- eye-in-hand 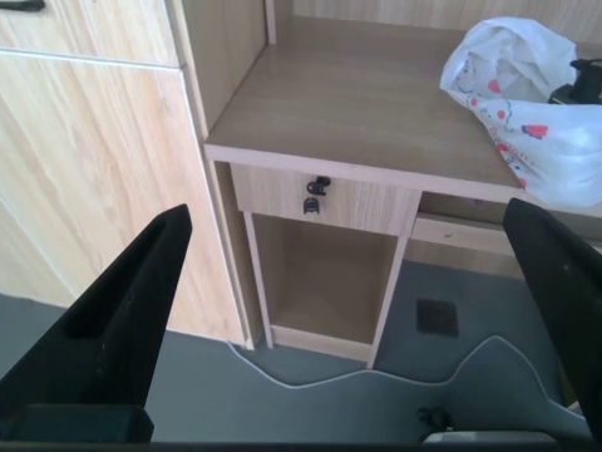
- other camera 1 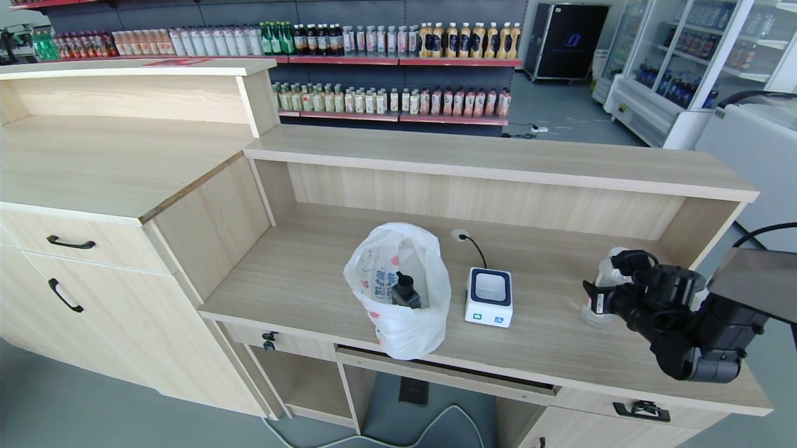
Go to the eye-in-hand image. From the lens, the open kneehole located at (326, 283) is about 106.4 centimeters away.
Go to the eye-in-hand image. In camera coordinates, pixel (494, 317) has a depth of 111.9 centimeters.
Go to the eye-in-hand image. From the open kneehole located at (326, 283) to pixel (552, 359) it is 61.8 centimeters.
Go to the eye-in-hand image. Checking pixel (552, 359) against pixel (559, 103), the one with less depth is pixel (559, 103).
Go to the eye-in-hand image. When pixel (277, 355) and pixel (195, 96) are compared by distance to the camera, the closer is pixel (195, 96).
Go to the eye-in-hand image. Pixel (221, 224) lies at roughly 70.1 centimeters from the camera.
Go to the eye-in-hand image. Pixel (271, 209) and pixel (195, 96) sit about 20.5 centimeters from each other.
